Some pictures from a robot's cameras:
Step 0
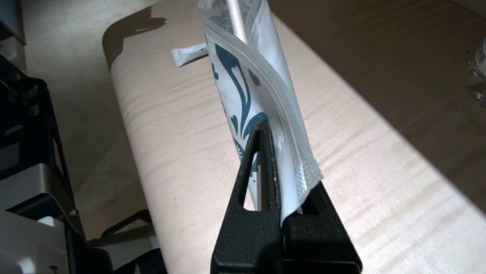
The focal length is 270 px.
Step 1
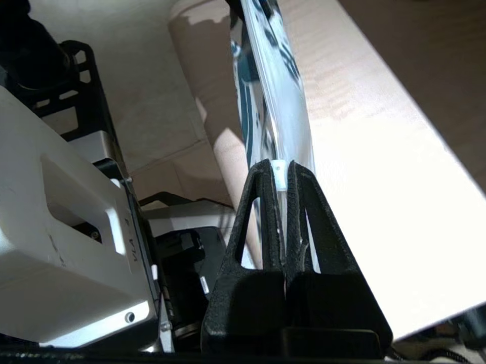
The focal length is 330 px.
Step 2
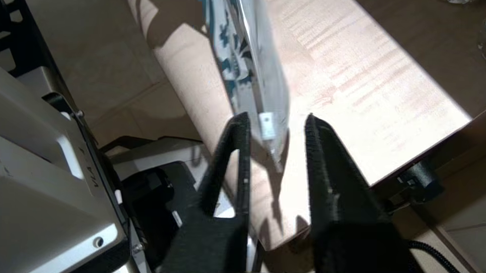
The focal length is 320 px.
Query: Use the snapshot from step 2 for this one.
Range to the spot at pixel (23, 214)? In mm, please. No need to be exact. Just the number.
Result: 267
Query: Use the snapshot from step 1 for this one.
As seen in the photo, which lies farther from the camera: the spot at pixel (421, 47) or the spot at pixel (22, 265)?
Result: spot at pixel (421, 47)
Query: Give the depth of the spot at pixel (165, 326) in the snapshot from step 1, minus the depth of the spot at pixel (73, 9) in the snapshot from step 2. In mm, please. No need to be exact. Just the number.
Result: -1071
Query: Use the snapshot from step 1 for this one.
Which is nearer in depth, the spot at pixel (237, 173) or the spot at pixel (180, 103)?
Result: spot at pixel (237, 173)
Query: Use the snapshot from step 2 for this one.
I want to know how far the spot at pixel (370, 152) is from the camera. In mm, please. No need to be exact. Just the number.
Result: 272
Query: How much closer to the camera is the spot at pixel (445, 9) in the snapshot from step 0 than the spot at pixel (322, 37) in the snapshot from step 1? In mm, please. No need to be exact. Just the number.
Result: 113
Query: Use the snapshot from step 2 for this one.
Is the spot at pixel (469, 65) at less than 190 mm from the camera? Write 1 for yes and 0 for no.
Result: 0
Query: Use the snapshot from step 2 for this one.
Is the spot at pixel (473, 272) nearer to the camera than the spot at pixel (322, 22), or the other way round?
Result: spot at pixel (322, 22)
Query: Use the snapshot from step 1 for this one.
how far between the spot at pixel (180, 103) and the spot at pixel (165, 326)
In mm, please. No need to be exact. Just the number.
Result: 1122
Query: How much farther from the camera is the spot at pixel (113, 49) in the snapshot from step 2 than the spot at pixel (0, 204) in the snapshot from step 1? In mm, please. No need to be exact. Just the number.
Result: 1147
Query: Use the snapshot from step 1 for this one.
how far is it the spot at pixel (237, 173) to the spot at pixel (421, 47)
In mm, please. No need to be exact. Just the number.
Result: 248
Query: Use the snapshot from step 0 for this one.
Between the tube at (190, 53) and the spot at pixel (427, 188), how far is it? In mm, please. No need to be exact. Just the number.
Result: 251
